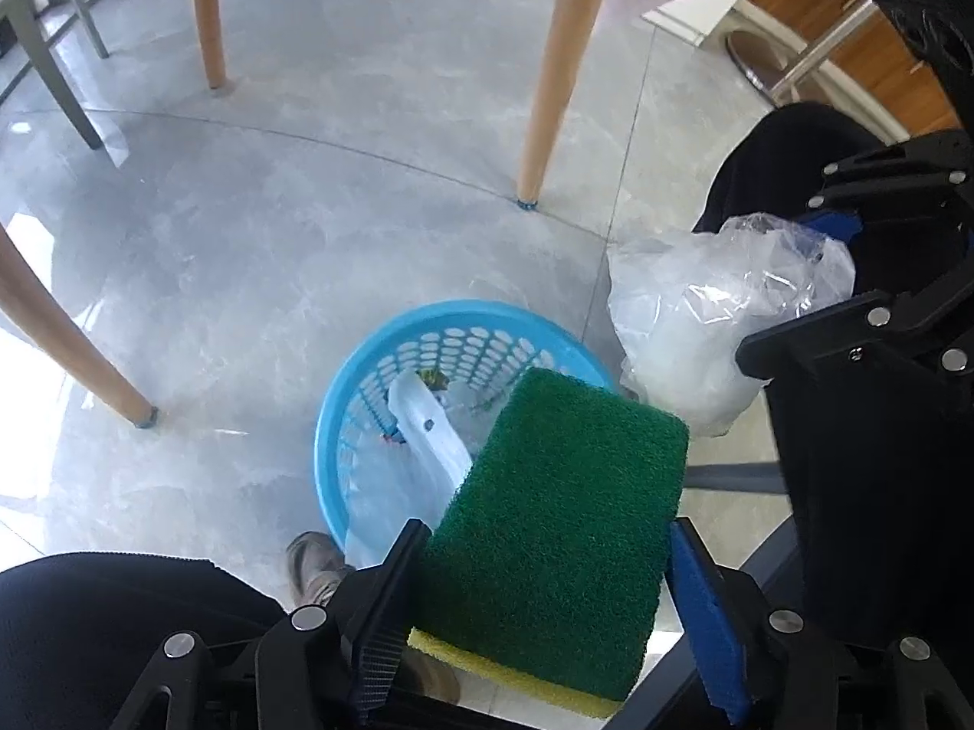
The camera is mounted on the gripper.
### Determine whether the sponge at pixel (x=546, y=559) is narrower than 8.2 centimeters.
Yes.

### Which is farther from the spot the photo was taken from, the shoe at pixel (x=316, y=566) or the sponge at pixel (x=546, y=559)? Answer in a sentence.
I'd go with the shoe.

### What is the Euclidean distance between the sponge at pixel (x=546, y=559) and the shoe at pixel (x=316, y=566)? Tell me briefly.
About 48.7 centimeters.

